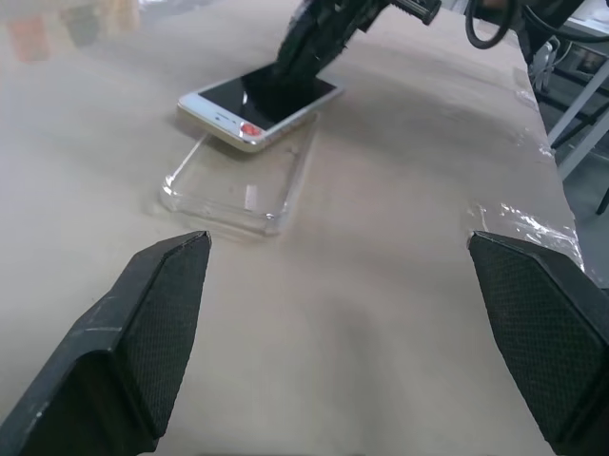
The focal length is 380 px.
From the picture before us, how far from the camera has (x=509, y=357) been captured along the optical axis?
8.1cm

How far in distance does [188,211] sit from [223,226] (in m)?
0.018

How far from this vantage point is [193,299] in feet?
0.293

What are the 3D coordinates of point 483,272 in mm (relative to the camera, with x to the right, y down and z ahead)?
(46, 11, 95)

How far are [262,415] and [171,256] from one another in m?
0.069

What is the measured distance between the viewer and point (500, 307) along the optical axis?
0.284 ft

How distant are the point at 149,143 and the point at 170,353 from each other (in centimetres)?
16.1

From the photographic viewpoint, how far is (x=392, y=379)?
0.137m

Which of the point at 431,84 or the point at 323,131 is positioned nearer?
the point at 323,131

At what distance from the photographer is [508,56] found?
0.497 meters

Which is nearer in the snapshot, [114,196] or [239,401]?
[239,401]

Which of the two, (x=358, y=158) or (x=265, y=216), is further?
(x=358, y=158)

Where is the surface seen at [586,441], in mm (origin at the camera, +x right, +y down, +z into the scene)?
(47, 35, 61)

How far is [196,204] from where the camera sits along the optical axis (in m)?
0.181

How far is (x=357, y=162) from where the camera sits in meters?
0.236

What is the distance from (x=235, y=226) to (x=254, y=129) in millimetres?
67

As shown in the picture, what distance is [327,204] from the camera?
202 mm

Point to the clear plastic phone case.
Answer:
(243,181)
